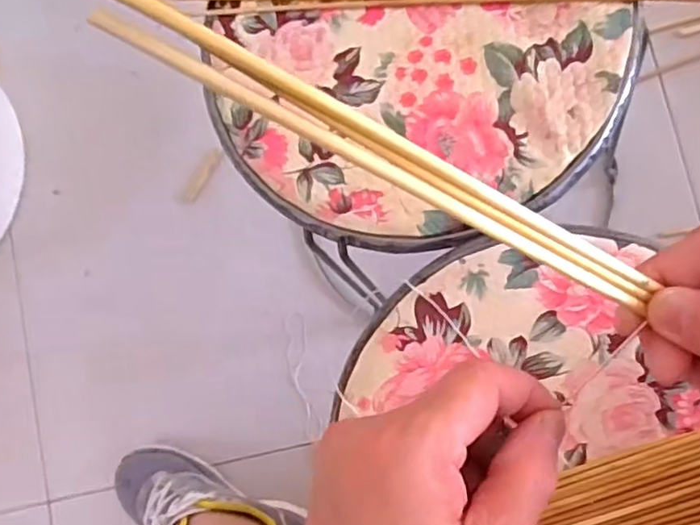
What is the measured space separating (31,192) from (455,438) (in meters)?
0.818

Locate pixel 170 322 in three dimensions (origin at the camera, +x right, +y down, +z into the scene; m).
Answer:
(-0.216, 0.081, 0.812)

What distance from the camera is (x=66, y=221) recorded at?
33.90 inches

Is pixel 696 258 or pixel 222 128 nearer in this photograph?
pixel 696 258

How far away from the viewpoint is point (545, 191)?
0.398 metres

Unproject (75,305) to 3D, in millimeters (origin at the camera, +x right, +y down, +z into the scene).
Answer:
(-338, 63, 842)

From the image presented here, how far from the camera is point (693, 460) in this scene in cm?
32.4

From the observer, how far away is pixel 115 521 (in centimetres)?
75.1

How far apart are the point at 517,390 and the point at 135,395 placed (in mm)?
677

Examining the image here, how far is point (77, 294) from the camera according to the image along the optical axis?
84.4 cm

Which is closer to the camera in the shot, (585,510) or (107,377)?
(585,510)

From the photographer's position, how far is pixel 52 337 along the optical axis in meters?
0.831

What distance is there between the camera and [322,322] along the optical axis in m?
0.728

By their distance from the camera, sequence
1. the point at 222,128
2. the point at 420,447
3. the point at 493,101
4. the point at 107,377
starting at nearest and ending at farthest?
the point at 420,447
the point at 493,101
the point at 222,128
the point at 107,377

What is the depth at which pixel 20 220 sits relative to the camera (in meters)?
0.867

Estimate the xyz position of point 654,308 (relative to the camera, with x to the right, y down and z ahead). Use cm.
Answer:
(9.7, 1.5, 18.9)

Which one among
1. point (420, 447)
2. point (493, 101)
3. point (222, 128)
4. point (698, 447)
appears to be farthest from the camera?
point (222, 128)

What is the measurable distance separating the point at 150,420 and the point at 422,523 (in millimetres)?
670

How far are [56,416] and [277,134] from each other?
537 millimetres

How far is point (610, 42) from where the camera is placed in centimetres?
40.1

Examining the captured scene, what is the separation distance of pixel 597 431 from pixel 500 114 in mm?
207

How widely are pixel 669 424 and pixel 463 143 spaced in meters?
0.214
